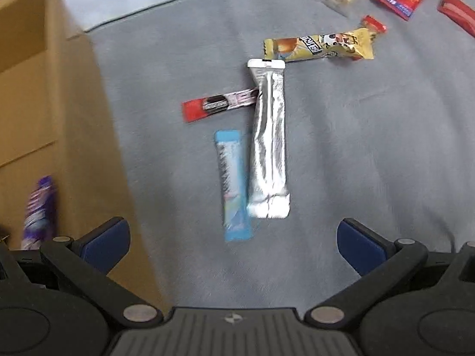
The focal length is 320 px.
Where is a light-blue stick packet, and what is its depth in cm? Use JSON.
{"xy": [232, 189], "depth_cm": 30.5}
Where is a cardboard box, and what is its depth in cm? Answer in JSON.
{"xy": [8, 97], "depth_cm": 31.9}
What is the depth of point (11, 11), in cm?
26.1
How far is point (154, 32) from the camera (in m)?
0.371
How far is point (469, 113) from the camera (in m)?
0.319
